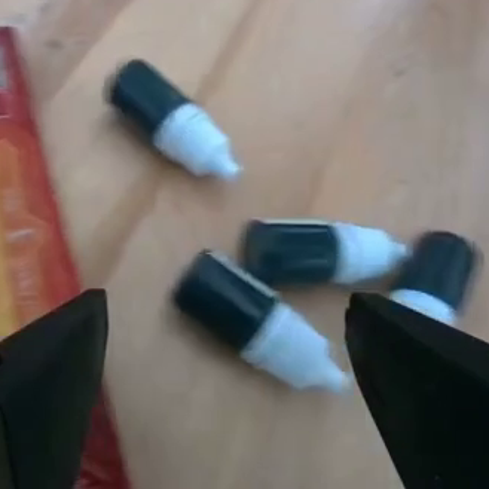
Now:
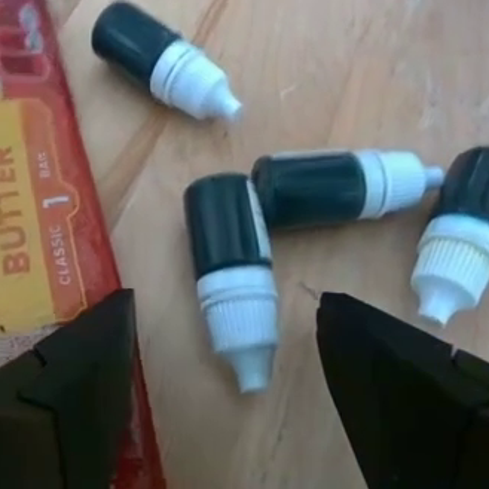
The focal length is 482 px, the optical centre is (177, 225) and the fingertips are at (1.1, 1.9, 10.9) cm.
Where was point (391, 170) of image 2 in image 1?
[363, 243]
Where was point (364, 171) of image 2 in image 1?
[341, 242]
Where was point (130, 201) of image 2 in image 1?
[129, 247]
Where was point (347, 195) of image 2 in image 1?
[324, 262]
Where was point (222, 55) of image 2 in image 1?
[223, 118]
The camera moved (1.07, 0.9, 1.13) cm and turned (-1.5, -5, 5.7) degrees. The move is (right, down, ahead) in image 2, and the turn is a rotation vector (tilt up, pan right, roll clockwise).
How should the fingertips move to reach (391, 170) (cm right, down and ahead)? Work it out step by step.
Match in image 1: (363, 243)
Lens distortion: small
Corrected for the turn = (363, 243) rotated by (1.5, 5, -5.7) degrees = (413, 209)
Shift in y = 209 - 170 = 39 px
Pixels from centre = 209 - 225 = -16 px
Depth = (focal length * move down - pixels from centre * move ahead) / shift = (482 * 0.9 - (-16) * 1.13) / 39 = (433.8 - (-18.08)) / 39 = 451.88 / 39 = 11.6 cm
Right of the camera = (x - centre x) * depth / focal length = (391 - 177) * 11.6 / 482 = 5.2 cm
Down from the camera = (y - centre y) * depth / focal length = (170 - 225) * 11.6 / 482 = -1.3 cm
From the fingertips = (right, down, depth) - fingertips = (5.2, -1.3, 11.6) - (1.1, 1.9, 10.9) = (4.1, -3.2, 0.7) cm
If I closed now, would that point be between the fingertips? no
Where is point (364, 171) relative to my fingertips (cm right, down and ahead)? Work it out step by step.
Match in image 1: (341, 242)
Lens distortion: small
Corrected for the turn = (341, 242) rotated by (1.5, 5, -5.7) degrees = (390, 211)
Shift in y = 211 - 171 = 40 px
Pixels from centre = 211 - 225 = -14 px
Depth = (focal length * move down - pixels from centre * move ahead) / shift = (482 * 0.9 - (-14) * 1.13) / 40 = (433.8 - (-15.82)) / 40 = 449.62 / 40 = 11.2 cm
Right of the camera = (x - centre x) * depth / focal length = (364 - 177) * 11.2 / 482 = 4.3 cm
Down from the camera = (y - centre y) * depth / focal length = (171 - 225) * 11.2 / 482 = -1.3 cm
From the fingertips = (right, down, depth) - fingertips = (4.3, -1.3, 11.2) - (1.1, 1.9, 10.9) = (3.2, -3.2, 0.3) cm
If I closed now, would that point be between the fingertips? no
